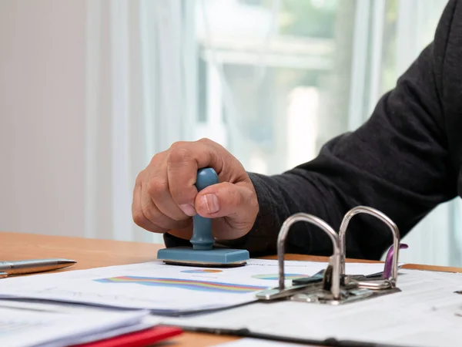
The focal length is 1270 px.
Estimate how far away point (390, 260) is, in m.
0.932
